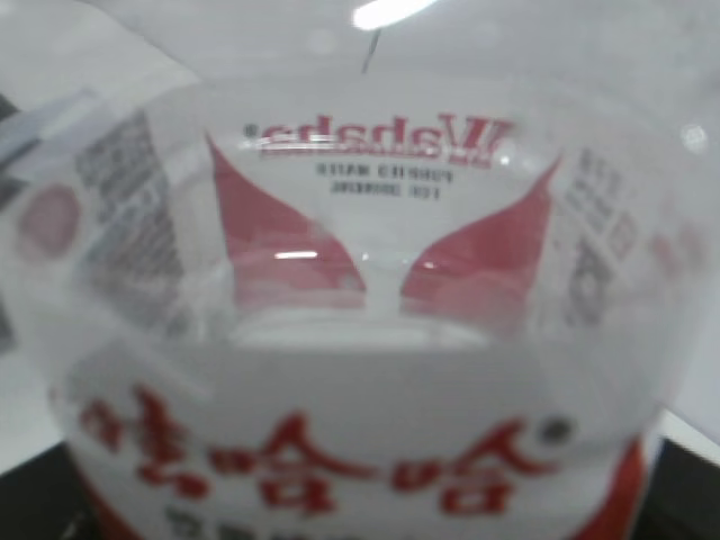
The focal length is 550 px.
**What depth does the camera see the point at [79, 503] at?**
62 mm.

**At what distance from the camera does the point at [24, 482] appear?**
66 mm.

